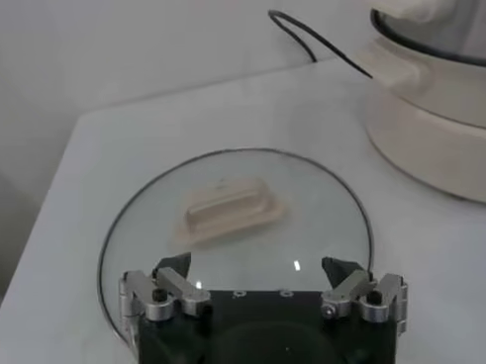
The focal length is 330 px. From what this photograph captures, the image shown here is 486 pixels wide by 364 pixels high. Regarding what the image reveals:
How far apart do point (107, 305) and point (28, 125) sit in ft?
1.516

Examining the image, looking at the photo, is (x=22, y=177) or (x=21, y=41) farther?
(x=22, y=177)

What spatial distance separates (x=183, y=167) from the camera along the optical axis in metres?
0.435

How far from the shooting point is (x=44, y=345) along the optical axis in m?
0.294

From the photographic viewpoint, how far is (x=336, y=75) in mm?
569

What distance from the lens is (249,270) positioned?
1.030ft

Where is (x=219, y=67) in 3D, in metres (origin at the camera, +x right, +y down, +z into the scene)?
(-0.044, -0.210, 0.598)

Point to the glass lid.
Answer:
[239, 213]

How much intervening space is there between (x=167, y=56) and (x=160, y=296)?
508 millimetres

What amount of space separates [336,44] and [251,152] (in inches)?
12.52

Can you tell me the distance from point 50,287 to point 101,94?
14.79 inches

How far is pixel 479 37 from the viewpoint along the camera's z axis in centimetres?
25.4

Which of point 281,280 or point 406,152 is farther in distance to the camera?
point 406,152

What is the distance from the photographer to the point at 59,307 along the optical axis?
321 mm

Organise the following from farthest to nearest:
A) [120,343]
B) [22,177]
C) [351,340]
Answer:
[22,177]
[120,343]
[351,340]

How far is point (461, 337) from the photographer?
251 millimetres

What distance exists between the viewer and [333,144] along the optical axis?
0.438 m

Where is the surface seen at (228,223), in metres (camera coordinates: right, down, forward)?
(-0.015, 0.040, 0.322)
